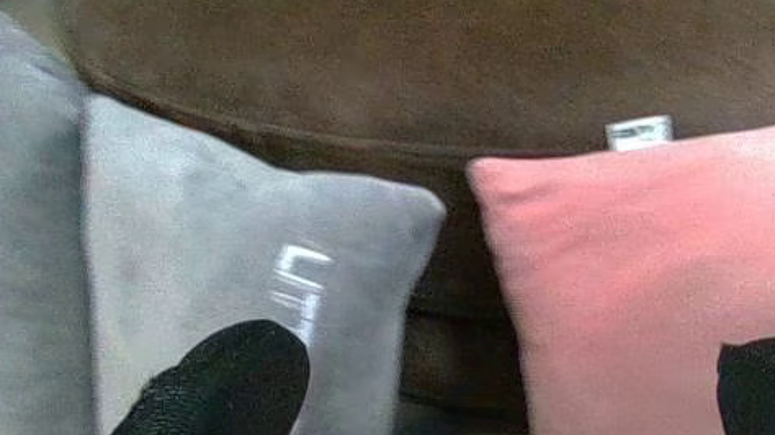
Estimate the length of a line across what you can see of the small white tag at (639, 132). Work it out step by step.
True size ~ 3.4 cm
Edge pixels: (607, 139), (672, 127)
Size in the image = sqrt((672 - 607)**2 + (139 - 127)**2) = 66 px
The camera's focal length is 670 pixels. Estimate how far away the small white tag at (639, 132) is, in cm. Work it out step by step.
Distance from the camera = focal length * true size / size in the image = 670 * 3.4 / 66 = 34.5 cm
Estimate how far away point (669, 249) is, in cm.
34.2
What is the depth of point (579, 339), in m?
0.353
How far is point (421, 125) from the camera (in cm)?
37.2
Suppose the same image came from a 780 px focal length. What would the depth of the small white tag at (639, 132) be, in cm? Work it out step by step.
Distance from the camera = focal length * true size / size in the image = 780 * 3.4 / 66 = 40.2 cm
